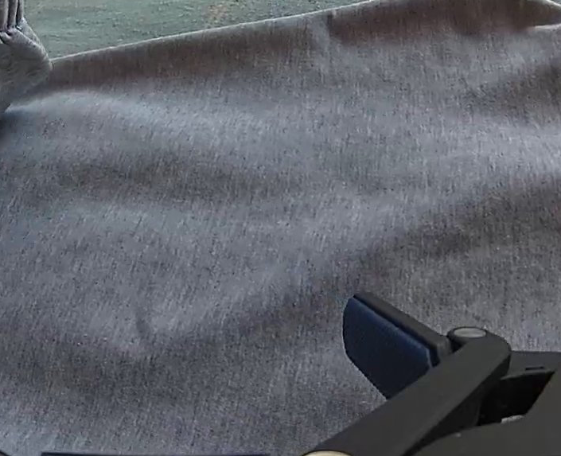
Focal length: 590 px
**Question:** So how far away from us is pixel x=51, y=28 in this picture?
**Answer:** 0.356 m

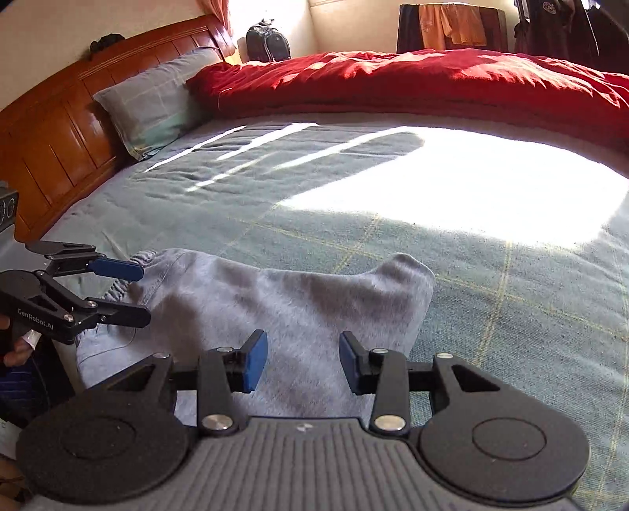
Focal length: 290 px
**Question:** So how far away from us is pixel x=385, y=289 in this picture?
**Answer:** 0.223 m

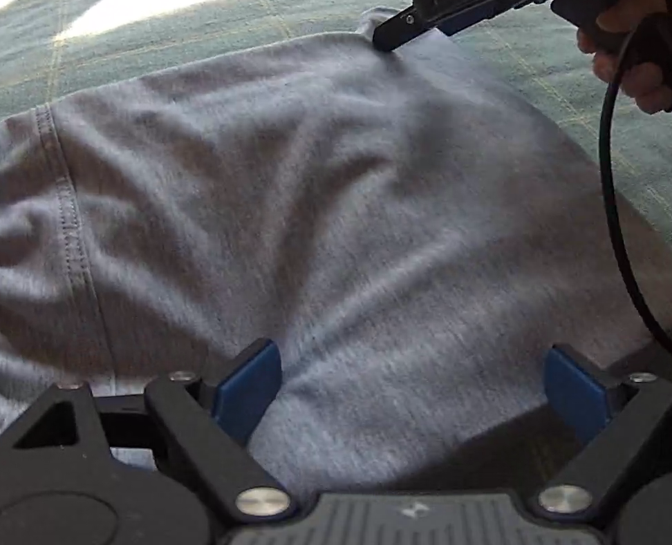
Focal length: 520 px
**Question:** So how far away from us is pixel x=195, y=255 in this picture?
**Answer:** 0.174 m

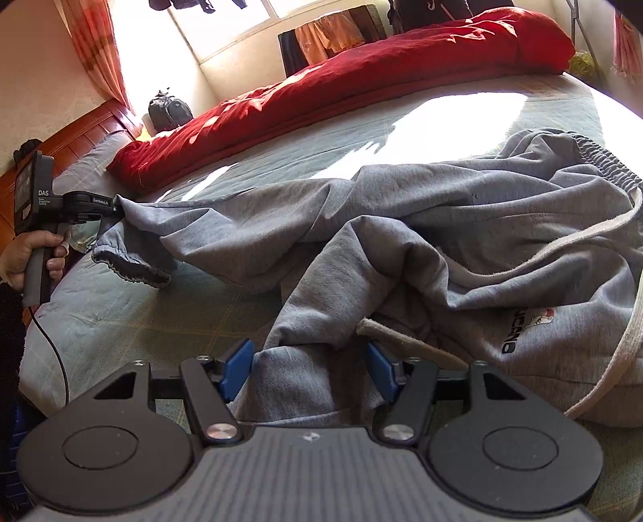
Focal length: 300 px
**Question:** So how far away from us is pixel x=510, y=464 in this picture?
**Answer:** 0.040 m

